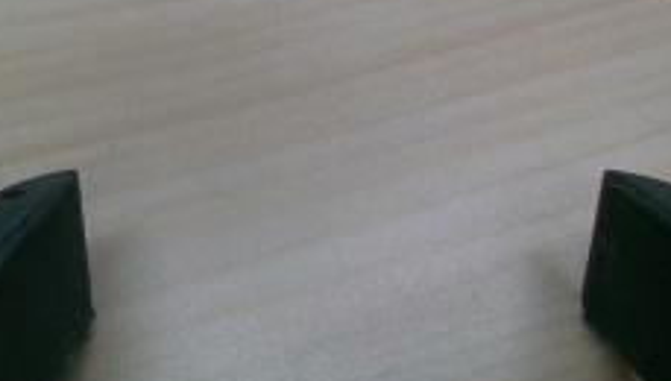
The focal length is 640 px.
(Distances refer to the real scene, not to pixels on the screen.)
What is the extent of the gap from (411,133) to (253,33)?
0.04 meters

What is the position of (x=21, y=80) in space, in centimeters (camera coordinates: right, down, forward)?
(-6.1, -2.1, 11.7)

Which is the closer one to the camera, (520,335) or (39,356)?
(39,356)

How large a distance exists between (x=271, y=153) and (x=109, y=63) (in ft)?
0.12

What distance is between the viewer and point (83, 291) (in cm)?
8.9

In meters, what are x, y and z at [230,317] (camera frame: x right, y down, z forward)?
(-0.017, 0.020, 0.100)

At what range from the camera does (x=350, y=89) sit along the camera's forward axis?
12.2 cm

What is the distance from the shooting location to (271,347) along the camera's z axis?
99 millimetres

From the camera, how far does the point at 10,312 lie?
2.53 inches

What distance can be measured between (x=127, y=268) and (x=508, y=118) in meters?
0.07

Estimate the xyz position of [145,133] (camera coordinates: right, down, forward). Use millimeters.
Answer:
(-35, -11, 114)

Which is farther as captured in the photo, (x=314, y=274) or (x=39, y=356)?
(x=314, y=274)

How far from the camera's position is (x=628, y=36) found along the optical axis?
0.438ft

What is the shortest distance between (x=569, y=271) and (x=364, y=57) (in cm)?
5.4

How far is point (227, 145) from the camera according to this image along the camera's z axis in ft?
0.38

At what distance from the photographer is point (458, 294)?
105 mm

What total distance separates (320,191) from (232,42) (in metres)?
0.04

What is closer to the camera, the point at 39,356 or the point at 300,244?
the point at 39,356

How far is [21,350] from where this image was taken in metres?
0.07

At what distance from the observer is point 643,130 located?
12.3cm
